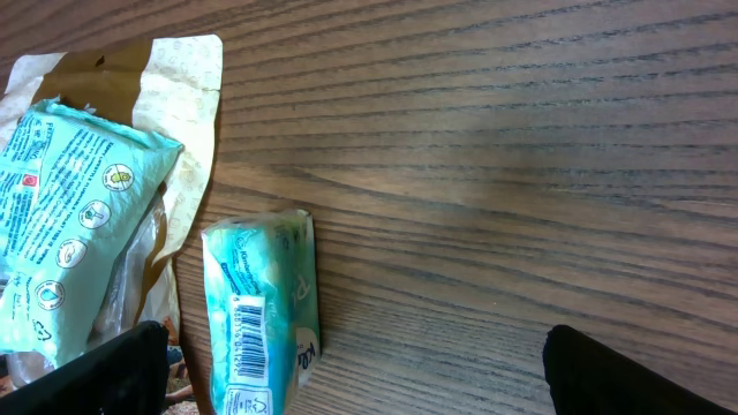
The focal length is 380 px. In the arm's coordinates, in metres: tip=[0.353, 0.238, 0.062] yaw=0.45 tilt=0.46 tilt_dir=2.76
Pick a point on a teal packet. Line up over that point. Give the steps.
Teal packet: at (257, 247)
Going straight down, the gripper lands at: (417, 272)
Gap right in the picture ~ -0.048 m
Gap up in the picture ~ 0.016 m
Picture right, in the arm's axes = (cos(yaw), sin(yaw)) = (cos(0.45), sin(0.45)) = (0.900, 0.435)
Picture up, in the arm's axes = (-sin(yaw), cos(yaw)) = (-0.435, 0.900)
Move = gap right * picture right + gap up * picture up = -0.048 * (0.900, 0.435) + 0.016 * (-0.435, 0.900) = (-0.050, -0.006) m
Goal = tip + move = (0.353, 0.238) + (-0.050, -0.006) = (0.303, 0.232) m
Length of the move = sqrt((-0.050)**2 + (-0.006)**2) = 0.050 m
Lined up before moving (within 0.02 m)? 0.050 >= 0.02, so no
